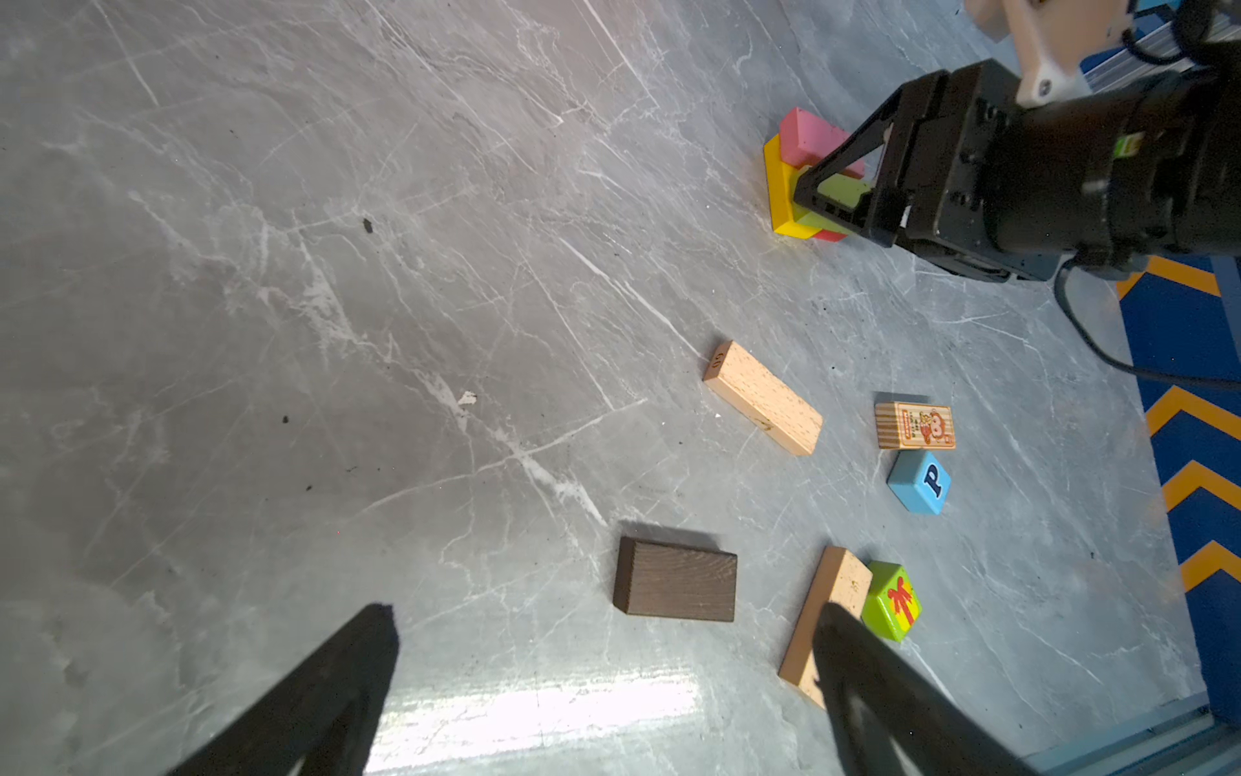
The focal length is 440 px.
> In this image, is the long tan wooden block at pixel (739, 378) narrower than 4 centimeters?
yes
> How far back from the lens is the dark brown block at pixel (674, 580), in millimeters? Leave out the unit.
204
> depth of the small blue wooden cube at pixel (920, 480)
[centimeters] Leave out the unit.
27.9
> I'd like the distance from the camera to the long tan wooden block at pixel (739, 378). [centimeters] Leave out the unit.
24.1
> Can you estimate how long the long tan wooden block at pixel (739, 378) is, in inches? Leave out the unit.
3.1
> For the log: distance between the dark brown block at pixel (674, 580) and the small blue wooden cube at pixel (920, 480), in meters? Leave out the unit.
0.187
